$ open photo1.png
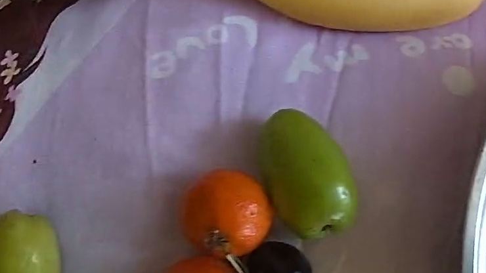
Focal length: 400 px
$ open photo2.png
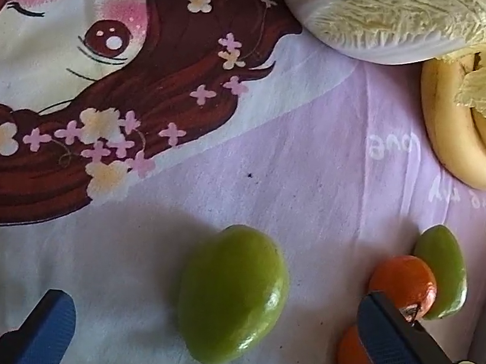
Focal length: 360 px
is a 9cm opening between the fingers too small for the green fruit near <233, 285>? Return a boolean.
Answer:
False
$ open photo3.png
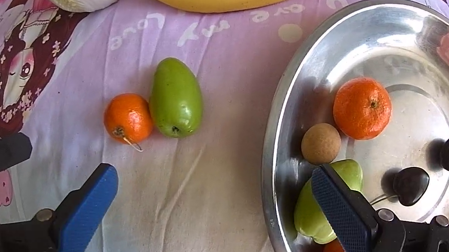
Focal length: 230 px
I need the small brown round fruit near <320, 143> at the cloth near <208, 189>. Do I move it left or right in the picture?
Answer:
Left
